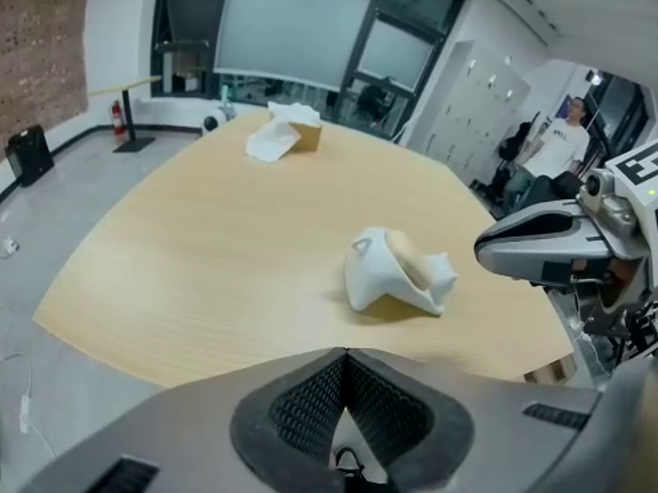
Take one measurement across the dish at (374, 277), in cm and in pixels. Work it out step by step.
True size ≈ 7.6 cm
Edge pixels: (398, 299), (402, 231)
Size in the image = √((402 − 398)² + (299 − 231)²) = 68 px
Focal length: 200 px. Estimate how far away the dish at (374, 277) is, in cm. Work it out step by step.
Depth = focal length × true size / size in the image = 200 × 7.6 / 68 = 22.4 cm
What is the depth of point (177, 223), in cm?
23.1
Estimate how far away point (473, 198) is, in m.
0.728
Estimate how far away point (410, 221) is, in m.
0.416
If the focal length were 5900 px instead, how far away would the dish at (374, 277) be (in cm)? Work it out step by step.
Depth = focal length × true size / size in the image = 5900 × 7.6 / 68 = 659.4 cm
